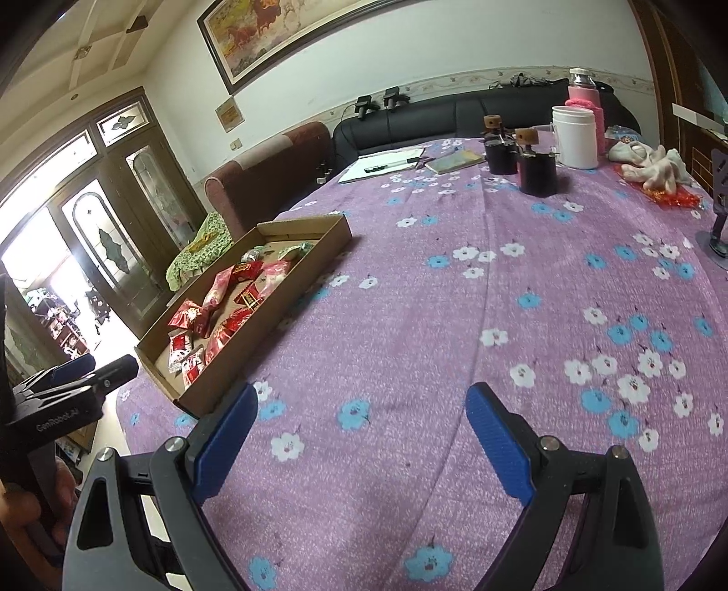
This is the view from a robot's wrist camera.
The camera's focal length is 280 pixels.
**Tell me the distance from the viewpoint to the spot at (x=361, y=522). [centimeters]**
12.1 cm

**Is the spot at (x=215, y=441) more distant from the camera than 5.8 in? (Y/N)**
N

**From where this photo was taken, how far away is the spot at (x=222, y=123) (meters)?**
1.996 m

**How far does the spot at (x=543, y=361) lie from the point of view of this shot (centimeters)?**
15.5 cm

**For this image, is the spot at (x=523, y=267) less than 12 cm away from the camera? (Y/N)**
N

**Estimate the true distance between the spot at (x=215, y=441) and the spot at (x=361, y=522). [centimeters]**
10.3 cm

